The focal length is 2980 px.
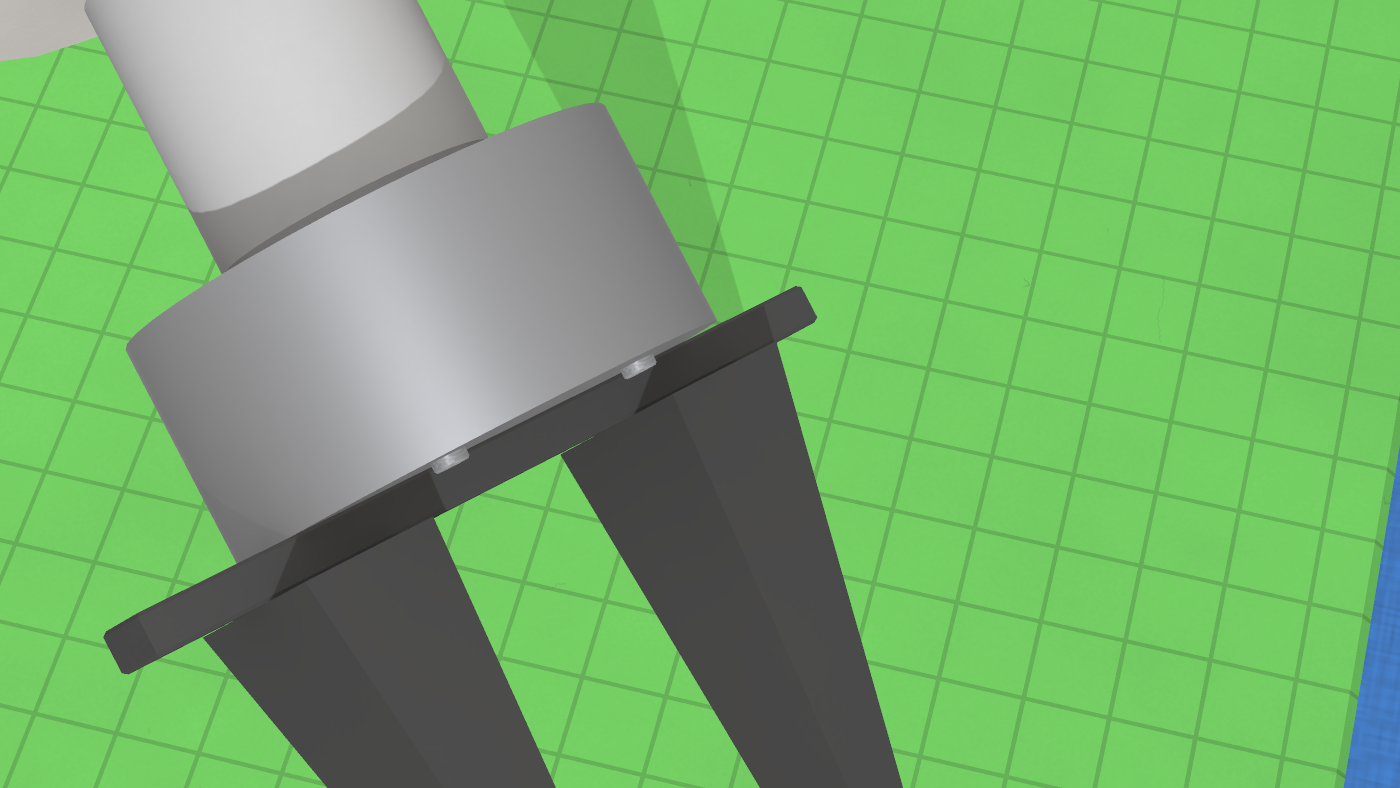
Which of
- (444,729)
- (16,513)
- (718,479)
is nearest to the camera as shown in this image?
(444,729)

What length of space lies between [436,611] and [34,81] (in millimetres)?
327

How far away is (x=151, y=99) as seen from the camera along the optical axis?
15.37 inches

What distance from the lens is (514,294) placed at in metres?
0.37

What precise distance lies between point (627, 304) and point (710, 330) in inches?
1.87

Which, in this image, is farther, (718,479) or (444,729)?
(718,479)

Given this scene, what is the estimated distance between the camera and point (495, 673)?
0.38 m

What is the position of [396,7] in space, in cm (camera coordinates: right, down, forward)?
(-4.0, -5.1, 39.2)

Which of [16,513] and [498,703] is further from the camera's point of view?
[16,513]

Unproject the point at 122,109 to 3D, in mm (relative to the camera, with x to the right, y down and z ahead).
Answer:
(-128, -63, 660)

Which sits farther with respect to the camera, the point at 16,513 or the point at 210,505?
the point at 16,513

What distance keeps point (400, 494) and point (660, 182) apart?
0.892ft

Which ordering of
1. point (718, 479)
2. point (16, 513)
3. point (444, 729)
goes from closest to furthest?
point (444, 729), point (718, 479), point (16, 513)

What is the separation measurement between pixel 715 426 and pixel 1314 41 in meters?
0.30

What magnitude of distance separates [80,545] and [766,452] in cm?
23.9

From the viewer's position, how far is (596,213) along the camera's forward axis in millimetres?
380

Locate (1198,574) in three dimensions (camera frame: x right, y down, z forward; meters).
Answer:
(0.101, 0.036, 0.602)

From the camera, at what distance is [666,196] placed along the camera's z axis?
2.125ft

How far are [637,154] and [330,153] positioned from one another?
10.79 inches

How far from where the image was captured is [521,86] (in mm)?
662

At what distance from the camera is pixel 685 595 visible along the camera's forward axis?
1.371ft

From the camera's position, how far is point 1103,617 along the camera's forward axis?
1.960 ft

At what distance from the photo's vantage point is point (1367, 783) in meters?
1.31
